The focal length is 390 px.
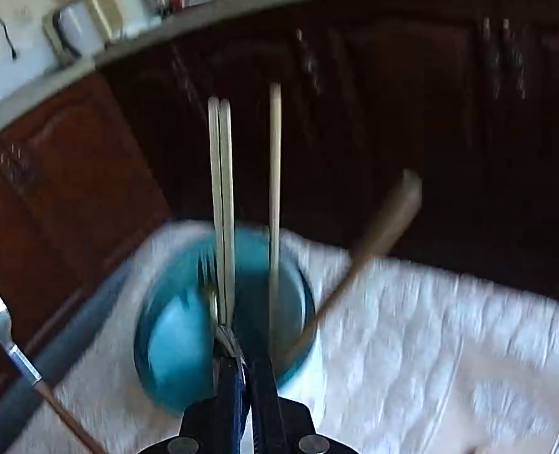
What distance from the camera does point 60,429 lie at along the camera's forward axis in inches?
12.42

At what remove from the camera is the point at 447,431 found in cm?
23.4

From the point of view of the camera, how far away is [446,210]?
2.877ft

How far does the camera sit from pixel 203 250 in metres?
0.263

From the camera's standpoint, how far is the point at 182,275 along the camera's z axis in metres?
0.265

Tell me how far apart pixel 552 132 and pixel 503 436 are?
2.110ft

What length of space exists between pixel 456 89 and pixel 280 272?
0.656 m

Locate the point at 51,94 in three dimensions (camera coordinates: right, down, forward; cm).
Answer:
(-71.2, -45.1, 103.3)

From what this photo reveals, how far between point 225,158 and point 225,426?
184mm

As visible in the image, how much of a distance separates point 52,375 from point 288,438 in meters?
1.387

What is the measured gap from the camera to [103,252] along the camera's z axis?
1291mm

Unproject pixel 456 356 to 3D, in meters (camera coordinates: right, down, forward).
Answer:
(0.135, 0.092, 0.255)

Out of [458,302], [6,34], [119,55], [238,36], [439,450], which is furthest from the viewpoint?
[6,34]

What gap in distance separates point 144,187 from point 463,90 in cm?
114.9

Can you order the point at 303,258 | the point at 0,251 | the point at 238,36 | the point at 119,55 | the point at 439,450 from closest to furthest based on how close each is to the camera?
1. the point at 439,450
2. the point at 303,258
3. the point at 238,36
4. the point at 0,251
5. the point at 119,55

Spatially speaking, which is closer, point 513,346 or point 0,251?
point 513,346

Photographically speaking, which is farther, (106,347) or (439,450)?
(106,347)

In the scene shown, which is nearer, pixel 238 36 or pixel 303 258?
pixel 303 258

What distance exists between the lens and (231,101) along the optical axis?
3.289ft

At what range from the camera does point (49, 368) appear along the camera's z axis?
3.677 feet

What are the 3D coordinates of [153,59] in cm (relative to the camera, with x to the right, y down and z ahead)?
(-35.4, -50.3, 101.9)

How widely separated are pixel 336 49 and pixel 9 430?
1513mm

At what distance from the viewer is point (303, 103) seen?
0.901 meters
